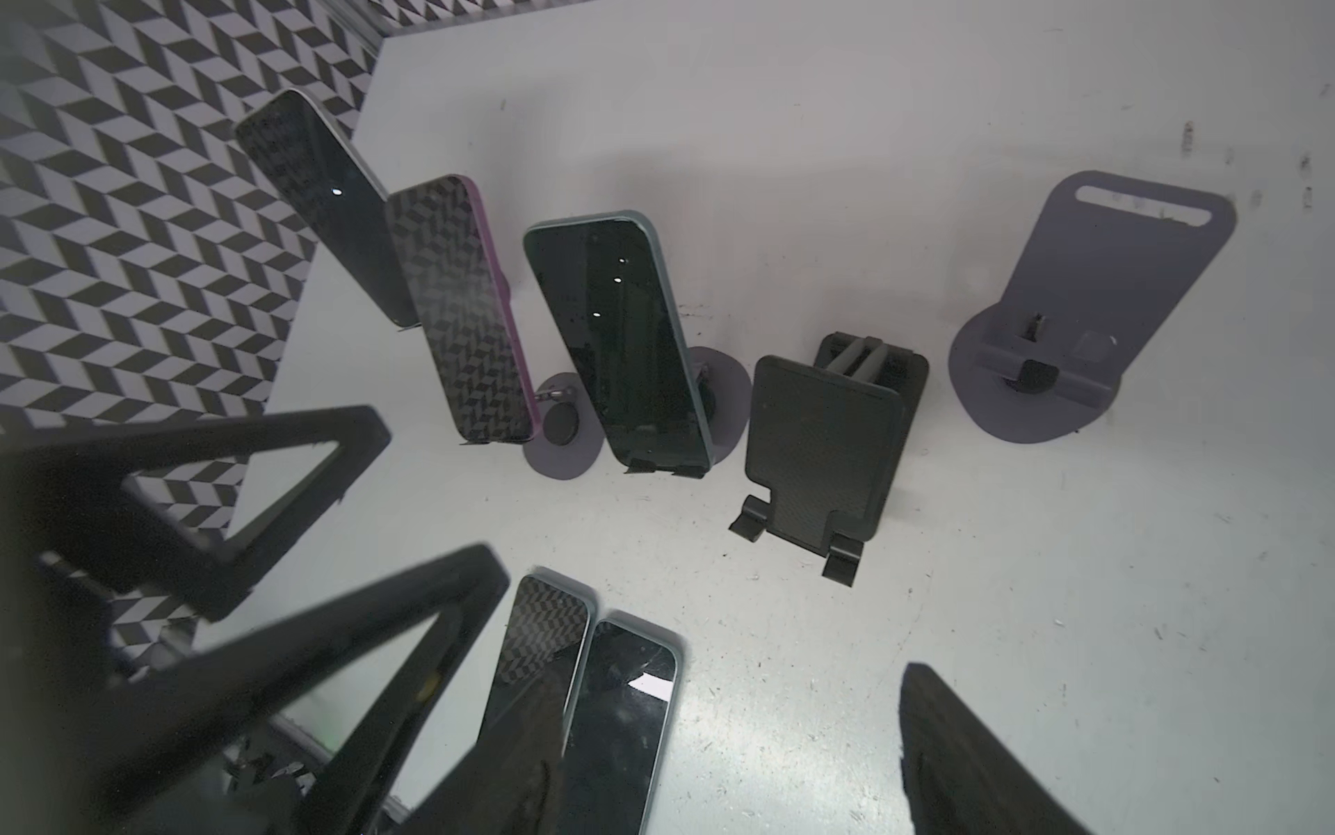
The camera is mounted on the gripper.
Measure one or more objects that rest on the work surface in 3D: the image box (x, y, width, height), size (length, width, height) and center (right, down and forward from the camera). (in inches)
gray phone stand: [948, 171, 288, 272], [3.0, 2.9, 4.5], [7.1, -1.5, 8.1] in
black phone stand: [729, 333, 200, 254], [5.2, 2.7, 4.4], [3.5, 0.4, 9.5] in

